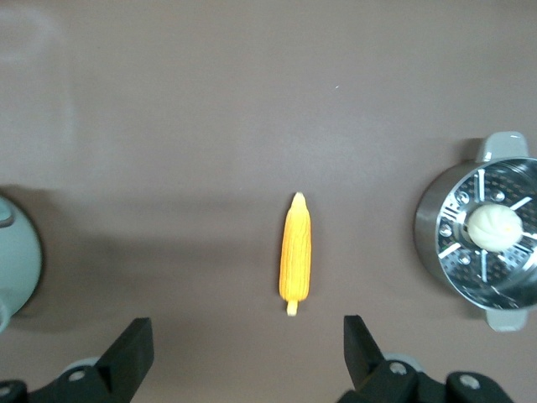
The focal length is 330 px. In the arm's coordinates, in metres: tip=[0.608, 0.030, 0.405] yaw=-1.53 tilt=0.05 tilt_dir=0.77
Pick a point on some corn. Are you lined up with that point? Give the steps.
Corn: at (295, 264)
Where the gripper would land: (270, 219)
Offset right in the image ≈ 0.042 m
Offset up in the image ≈ -0.071 m
Image right, in the arm's axes = (cos(yaw), sin(yaw)) = (cos(-1.53), sin(-1.53)) = (0.041, -0.999)
Image up, in the arm's axes = (-sin(yaw), cos(yaw)) = (0.999, 0.041)
Move = offset right × image right + offset up × image up = 0.042 × (0.041, -0.999) + (-0.071) × (0.999, 0.041) = (-0.069, -0.045) m
Target = tip + move = (0.608, 0.030) + (-0.069, -0.045) = (0.539, -0.015) m
Length of the move = √((-0.069)² + (-0.045)²) = 0.082 m
Lined up (within 0.02 m)? 0.082 ≥ 0.02, so no
